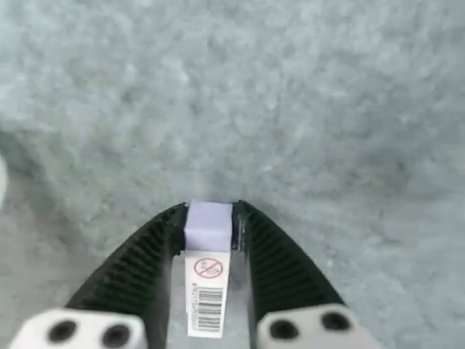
The pale eraser at (208, 231) — how wide is it in reality in metres? Just the number. 0.017
